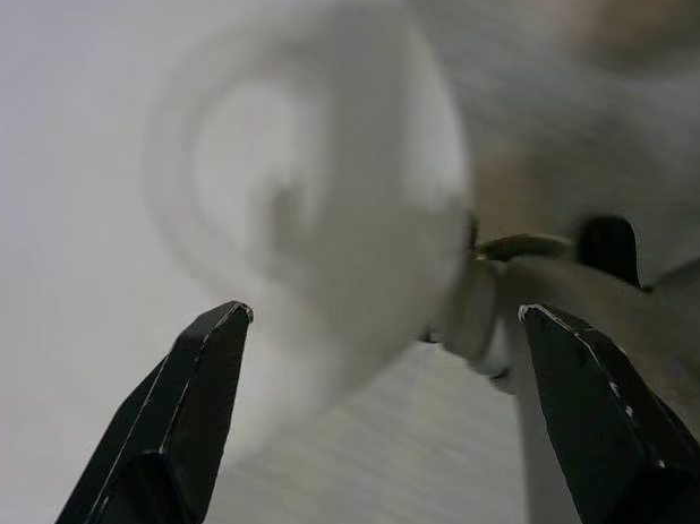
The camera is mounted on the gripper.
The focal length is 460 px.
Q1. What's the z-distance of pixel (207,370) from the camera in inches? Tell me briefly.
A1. Approximately 3.4 inches.

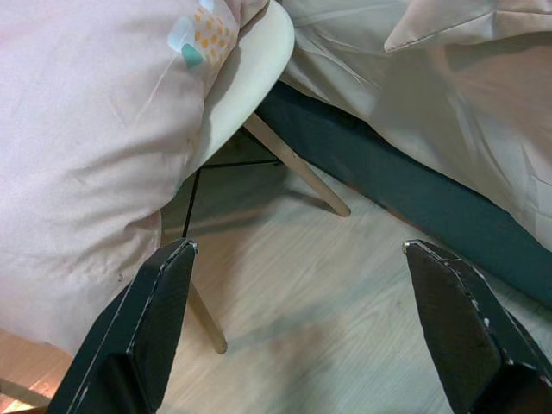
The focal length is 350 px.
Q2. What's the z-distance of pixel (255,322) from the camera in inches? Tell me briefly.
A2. Approximately 24.3 inches.

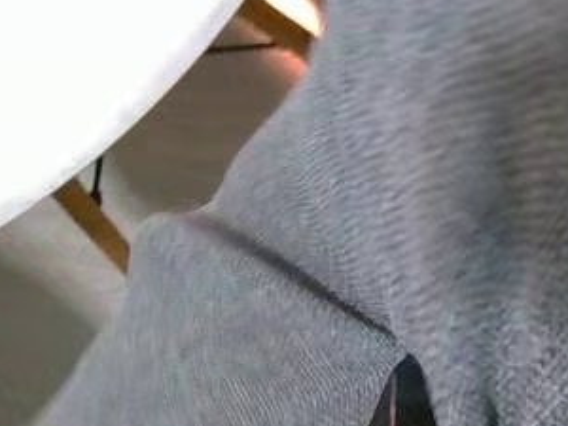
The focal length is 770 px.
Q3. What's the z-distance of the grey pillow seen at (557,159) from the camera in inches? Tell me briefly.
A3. Approximately 2.4 inches.

